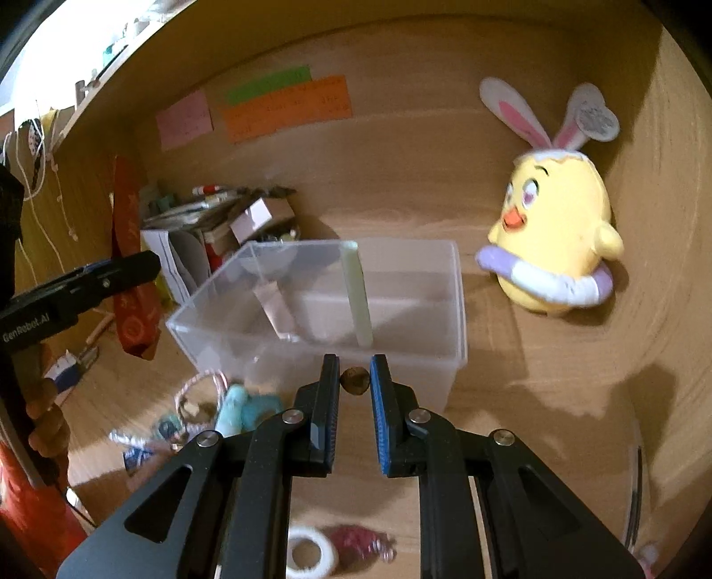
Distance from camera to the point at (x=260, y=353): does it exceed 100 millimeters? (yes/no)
yes

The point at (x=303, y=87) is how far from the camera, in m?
I'd say 0.296 meters.

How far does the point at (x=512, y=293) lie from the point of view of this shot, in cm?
25.0 centimeters, roughly.

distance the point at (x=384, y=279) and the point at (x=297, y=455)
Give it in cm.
approx 26.7 centimeters

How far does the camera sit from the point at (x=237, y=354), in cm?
Looks like 21.4 centimeters.

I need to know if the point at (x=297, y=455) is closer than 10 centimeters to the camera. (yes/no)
yes

